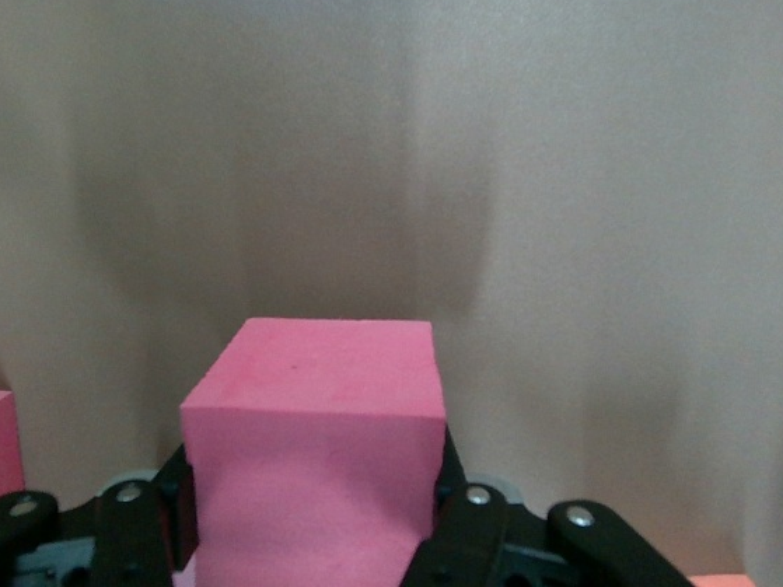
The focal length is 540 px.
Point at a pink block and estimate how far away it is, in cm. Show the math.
Pixel: (314, 425)
Opposite edges: (188, 453), (441, 453)
Size in the image = 441 − 188 = 253 px
True size ≈ 5.7 cm
Depth = focal length × true size / size in the image = 540 × 5.7 / 253 = 12.2 cm
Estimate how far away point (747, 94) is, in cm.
17.5
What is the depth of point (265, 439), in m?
0.12
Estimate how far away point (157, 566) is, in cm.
8.6
